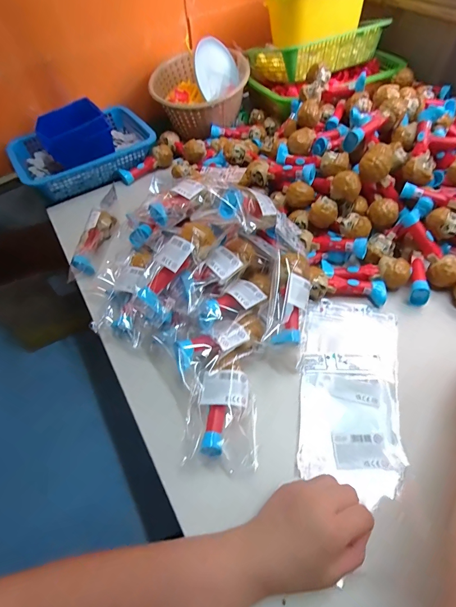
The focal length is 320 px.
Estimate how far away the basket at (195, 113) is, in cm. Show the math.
Edge pixels: (148, 82), (247, 82)
Physical span ~ 23.4 cm
Span in pixels = 247 - 148 = 99 px
Distance = focal length * physical span / span in pixels = 320 * 23.4 / 99 = 75.6 cm
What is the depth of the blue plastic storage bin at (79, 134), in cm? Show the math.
Edge pixels: (42, 147), (107, 120)
Physical span ~ 15.3 cm
Span in pixels = sqrt((107 - 42)**2 + (147 - 120)**2) = 70 px
Distance = focal length * physical span / span in pixels = 320 * 15.3 / 70 = 69.9 cm
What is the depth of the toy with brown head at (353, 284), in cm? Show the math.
Edge pixels: (311, 282), (387, 291)
Physical span ~ 11.1 cm
Span in pixels = sqrt((387 - 311)**2 + (291 - 282)**2) = 77 px
Distance = focal length * physical span / span in pixels = 320 * 11.1 / 77 = 46.1 cm
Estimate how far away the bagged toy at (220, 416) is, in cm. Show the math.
Edge pixels: (228, 368), (228, 474)
Physical span ~ 12.4 cm
Span in pixels = 474 - 368 = 106 px
Distance = focal length * physical span / span in pixels = 320 * 12.4 / 106 = 37.4 cm
